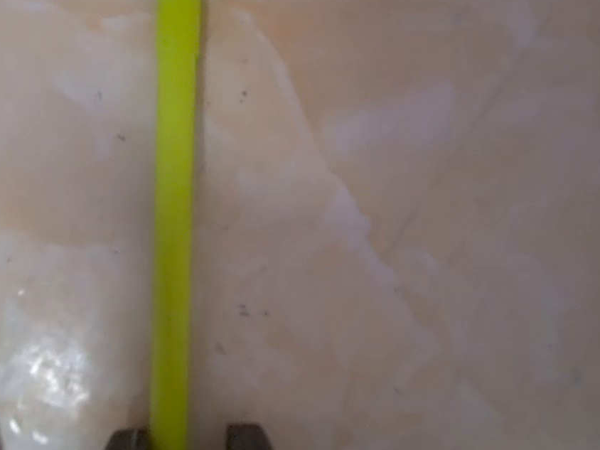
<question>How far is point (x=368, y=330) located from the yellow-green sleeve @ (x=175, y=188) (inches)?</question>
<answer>approx. 1.7 inches</answer>
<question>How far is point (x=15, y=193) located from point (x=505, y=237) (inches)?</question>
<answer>approx. 3.5 inches</answer>
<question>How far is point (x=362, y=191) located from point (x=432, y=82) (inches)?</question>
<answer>approx. 0.8 inches</answer>
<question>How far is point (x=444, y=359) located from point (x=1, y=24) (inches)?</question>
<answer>approx. 3.9 inches</answer>
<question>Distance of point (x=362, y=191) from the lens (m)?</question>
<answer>approx. 0.092 metres</answer>
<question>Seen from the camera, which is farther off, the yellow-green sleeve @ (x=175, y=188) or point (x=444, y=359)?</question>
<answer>point (x=444, y=359)</answer>
